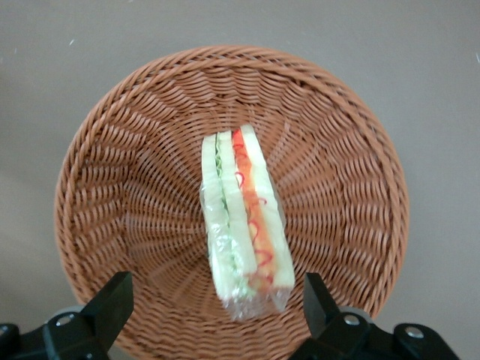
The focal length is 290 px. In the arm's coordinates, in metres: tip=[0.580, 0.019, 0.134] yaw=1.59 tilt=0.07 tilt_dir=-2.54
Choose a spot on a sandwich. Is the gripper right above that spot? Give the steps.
Sandwich: pixel (244, 225)
Going straight down, the gripper lands at: (222, 268)
Offset right in the image ~ 0.013 m
Offset up in the image ~ 0.022 m
Image right, in the arm's axes = (cos(yaw), sin(yaw)) = (cos(1.59), sin(1.59)) = (-0.019, 1.000)
Image up, in the arm's axes = (-sin(yaw), cos(yaw)) = (-1.000, -0.019)
Move = offset right * image right + offset up * image up = 0.013 * (-0.019, 1.000) + 0.022 * (-1.000, -0.019) = (-0.022, 0.013) m
New position = tip + move = (0.580, 0.019) + (-0.022, 0.013) = (0.558, 0.032) m
Length of the move = sqrt((-0.022)**2 + 0.013**2) = 0.026 m
Lined up (within 0.02 m)? 0.026 >= 0.02, so no
